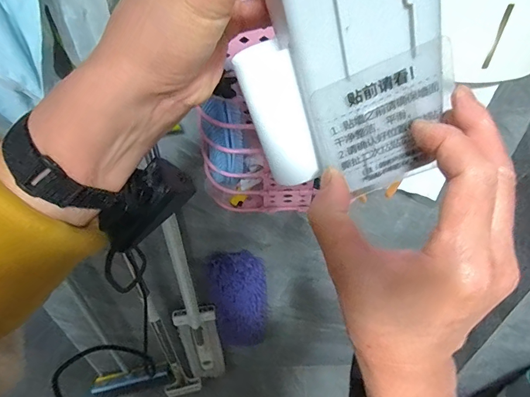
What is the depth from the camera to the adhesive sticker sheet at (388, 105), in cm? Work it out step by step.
Opposite edges: (304, 107), (454, 75)
Real size parallel to the image plane ≈ 7.9 cm
Size in the image = √((454 − 304)² + (107 − 75)²) = 153 px
Focal length ≈ 370 px
Distance from the camera = focal length × real size / size in the image = 370 × 7.9 / 153 = 19.1 cm
